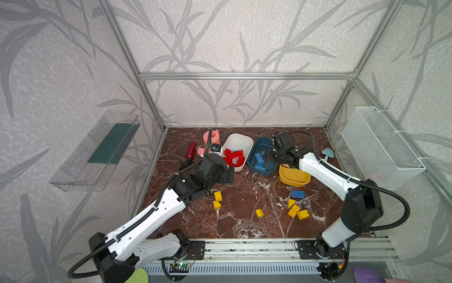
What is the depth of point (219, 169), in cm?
54.1
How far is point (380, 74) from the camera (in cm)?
82.3
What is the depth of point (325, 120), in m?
1.243
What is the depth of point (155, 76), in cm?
95.4
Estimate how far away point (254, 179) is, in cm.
97.3
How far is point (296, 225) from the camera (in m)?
0.821
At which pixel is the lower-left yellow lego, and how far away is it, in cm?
(217, 206), 85.4 cm
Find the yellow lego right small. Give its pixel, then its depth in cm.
(291, 202), 86.4 cm
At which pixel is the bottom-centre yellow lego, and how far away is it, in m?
(260, 214), 0.828 m
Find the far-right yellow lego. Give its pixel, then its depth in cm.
(303, 214), 83.0 cm
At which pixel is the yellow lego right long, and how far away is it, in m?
(295, 209), 0.855 m
